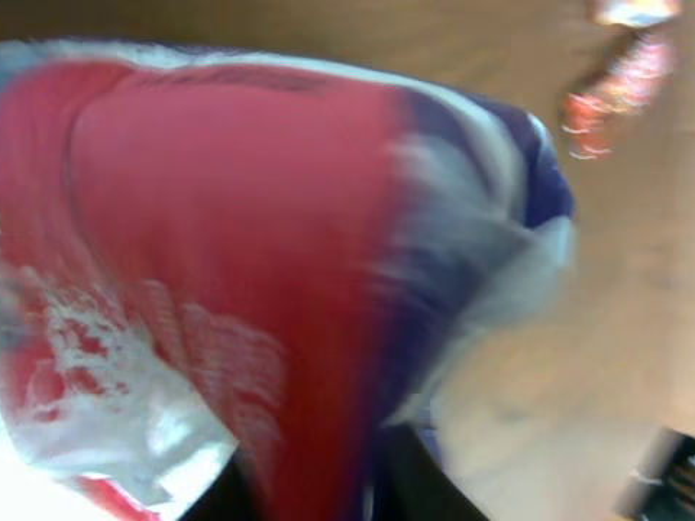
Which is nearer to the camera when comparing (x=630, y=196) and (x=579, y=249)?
(x=579, y=249)

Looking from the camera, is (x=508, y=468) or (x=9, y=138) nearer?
(x=9, y=138)

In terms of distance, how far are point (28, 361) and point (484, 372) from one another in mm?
258

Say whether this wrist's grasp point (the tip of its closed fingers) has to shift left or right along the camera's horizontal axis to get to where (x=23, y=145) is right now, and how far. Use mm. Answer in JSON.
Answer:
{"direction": "left", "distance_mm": 84}

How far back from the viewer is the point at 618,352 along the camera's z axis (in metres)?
0.45

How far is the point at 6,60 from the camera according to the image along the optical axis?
135 mm

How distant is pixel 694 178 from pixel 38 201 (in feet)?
2.11

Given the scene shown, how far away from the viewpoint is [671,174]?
1.640 feet

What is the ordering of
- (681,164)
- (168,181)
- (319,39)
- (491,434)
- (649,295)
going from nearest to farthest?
(168,181)
(319,39)
(491,434)
(649,295)
(681,164)

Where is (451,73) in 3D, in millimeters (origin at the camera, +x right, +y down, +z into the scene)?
(59, -107, 269)

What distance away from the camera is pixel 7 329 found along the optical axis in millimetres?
133

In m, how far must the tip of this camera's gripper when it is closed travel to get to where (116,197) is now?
0.08

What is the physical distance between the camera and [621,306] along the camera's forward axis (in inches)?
17.47

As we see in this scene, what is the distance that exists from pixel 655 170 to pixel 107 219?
0.51 m

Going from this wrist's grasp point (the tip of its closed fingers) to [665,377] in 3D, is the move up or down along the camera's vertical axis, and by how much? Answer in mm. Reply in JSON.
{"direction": "down", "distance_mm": 93}

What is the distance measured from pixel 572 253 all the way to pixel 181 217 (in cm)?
34.2

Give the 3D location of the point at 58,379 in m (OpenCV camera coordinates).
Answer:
(-0.089, 0.037, 0.140)

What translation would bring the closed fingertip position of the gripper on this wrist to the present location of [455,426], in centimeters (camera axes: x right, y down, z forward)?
(7.2, 6.8, 19.9)

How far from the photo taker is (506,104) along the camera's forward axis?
1.001ft

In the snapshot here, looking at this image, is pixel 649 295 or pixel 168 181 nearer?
pixel 168 181

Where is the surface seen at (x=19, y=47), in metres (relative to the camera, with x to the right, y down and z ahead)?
(-0.102, -0.066, 0.138)

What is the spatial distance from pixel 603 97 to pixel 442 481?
412mm

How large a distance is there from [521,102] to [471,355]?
0.556 ft

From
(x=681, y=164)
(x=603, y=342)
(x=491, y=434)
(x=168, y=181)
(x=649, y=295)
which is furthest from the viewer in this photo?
(x=681, y=164)

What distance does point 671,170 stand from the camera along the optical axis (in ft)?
1.64

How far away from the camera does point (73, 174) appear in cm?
12.0

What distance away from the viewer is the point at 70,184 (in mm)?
120
